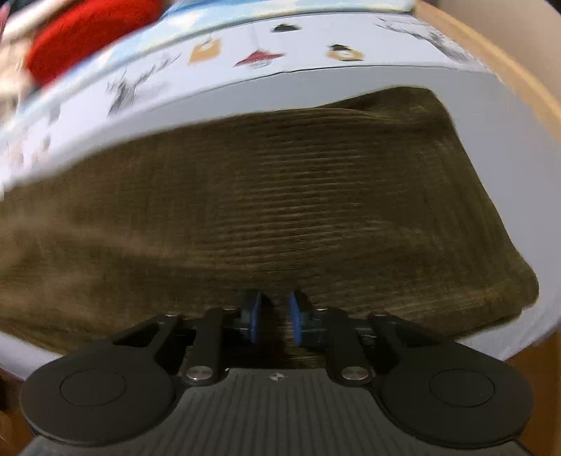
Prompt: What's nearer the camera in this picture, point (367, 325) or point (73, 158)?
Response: point (367, 325)

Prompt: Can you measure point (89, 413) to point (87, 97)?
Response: 68.0 centimeters

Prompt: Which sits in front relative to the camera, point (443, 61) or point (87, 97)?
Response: point (443, 61)

